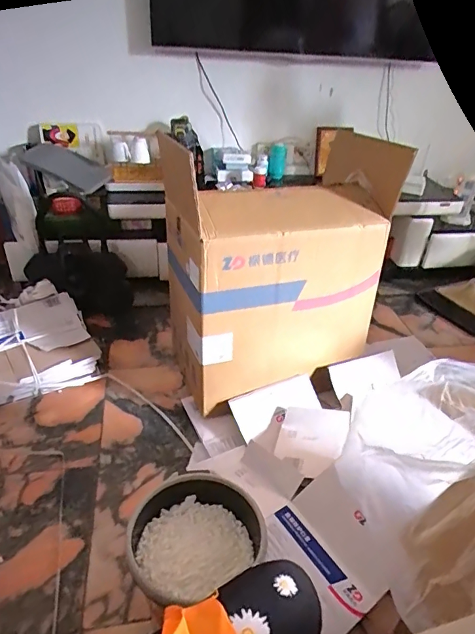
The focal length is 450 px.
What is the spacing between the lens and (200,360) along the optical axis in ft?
3.844

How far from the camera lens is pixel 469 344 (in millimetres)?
1707

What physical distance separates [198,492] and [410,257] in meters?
1.549

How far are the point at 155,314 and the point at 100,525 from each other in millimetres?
828

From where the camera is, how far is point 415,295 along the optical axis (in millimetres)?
1997

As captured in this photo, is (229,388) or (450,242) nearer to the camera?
(229,388)

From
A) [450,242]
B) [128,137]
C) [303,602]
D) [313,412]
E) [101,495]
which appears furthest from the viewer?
[450,242]

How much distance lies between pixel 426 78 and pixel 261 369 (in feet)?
4.781

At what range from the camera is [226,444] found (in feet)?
4.037

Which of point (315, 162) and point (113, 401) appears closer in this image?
point (113, 401)

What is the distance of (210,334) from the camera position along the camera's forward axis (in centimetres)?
114.6

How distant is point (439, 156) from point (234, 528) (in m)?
1.867

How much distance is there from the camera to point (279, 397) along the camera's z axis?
4.281ft

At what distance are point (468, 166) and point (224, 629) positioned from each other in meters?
2.149

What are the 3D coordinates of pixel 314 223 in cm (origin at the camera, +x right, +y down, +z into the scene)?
(20.1, -24.4, 116.6)

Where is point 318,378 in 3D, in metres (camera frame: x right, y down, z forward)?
(0.245, 0.184, 1.336)

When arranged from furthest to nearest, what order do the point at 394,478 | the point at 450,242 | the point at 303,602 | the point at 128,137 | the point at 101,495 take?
the point at 450,242 > the point at 128,137 > the point at 101,495 > the point at 394,478 > the point at 303,602

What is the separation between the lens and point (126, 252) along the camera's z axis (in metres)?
1.650

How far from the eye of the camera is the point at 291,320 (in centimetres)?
122.5

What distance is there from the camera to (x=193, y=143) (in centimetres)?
176.9

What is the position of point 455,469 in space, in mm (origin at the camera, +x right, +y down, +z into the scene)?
(302, 210, 616)

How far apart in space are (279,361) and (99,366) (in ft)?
1.902

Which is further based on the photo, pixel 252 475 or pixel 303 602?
pixel 252 475
